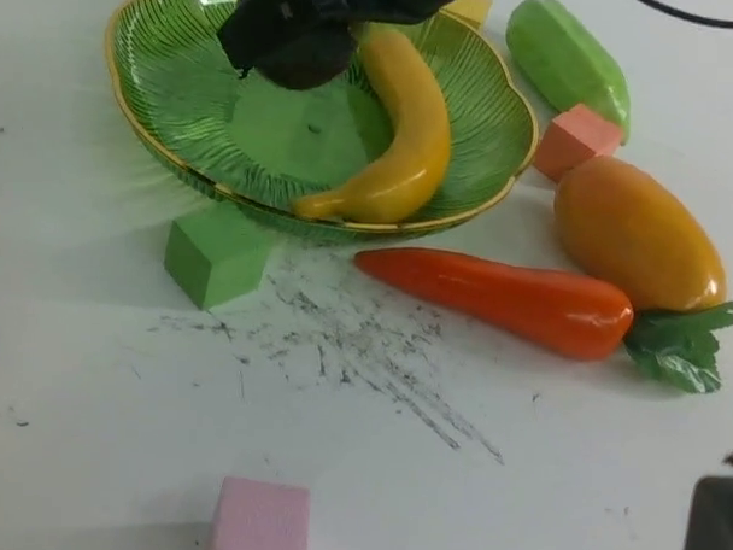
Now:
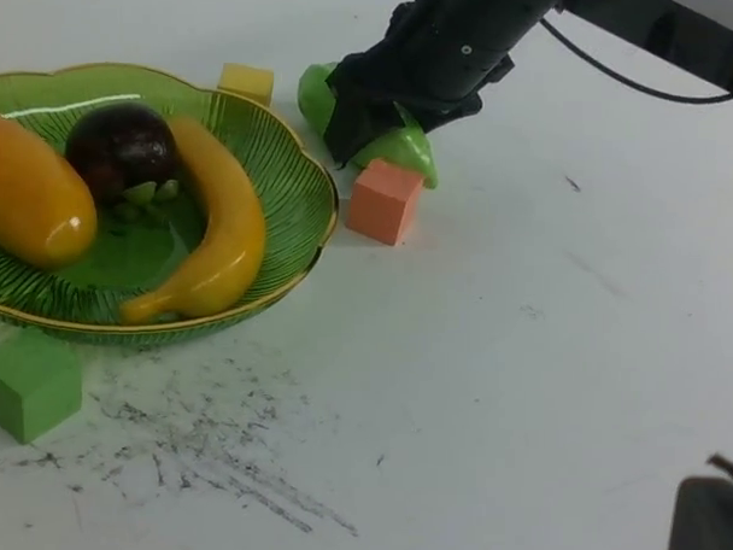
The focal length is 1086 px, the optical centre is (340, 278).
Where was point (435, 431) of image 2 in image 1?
[595, 381]
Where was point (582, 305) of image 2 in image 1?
out of view
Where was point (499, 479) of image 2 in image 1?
[652, 441]
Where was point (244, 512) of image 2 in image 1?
[396, 417]
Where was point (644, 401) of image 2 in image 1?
out of view
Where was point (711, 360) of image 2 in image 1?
out of view
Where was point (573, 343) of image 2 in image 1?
out of view
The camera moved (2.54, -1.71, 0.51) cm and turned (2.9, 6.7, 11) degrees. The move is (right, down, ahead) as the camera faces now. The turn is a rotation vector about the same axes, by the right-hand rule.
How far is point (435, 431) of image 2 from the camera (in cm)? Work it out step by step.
Match in image 1: (595, 381)
Lens distortion: small
With the camera's turn undone = (595, 381) rotated by (-2.9, -6.7, -11) degrees = (485, 396)
Shift in x = 485 - 435 = 50 px
Pixels from centre = 485 - 340 = 145 px
Depth = (focal length * move right - pixels from centre * move ahead) / shift = (1086 * 2.54 - 145 * 0.51) / 50 = (2758.44 - 73.95) / 50 = 2684.49 / 50 = 53.7 cm
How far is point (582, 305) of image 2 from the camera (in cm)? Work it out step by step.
Match in image 1: out of view, so can't triangulate
Depth: about 64.4 cm
